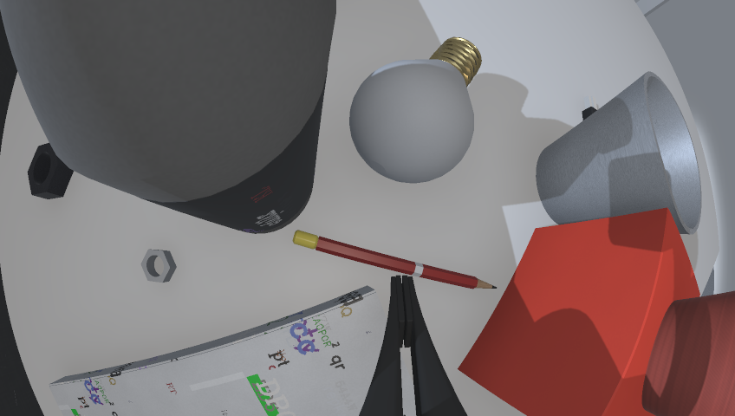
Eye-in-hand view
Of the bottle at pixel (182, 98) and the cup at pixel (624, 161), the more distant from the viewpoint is the cup.
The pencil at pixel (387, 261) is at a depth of 14.3 cm.
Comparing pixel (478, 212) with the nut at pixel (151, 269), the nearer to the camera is the nut at pixel (151, 269).
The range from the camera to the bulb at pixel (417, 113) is 10.3 cm.
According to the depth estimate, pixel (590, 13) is 25.7 cm from the camera.
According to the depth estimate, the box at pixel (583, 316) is 9.6 cm from the camera.
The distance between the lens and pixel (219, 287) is 13.0 cm.
